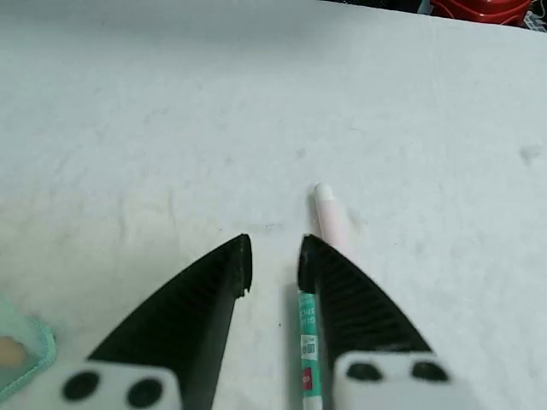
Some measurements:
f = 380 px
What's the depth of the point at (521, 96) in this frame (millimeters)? 420 mm
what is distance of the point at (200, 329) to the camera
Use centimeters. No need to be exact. 9 cm
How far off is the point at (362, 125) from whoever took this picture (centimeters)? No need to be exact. 37 cm
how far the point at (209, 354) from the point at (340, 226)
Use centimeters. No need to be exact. 21 cm
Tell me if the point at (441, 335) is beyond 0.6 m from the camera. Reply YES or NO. NO
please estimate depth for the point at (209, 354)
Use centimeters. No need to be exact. 9 cm
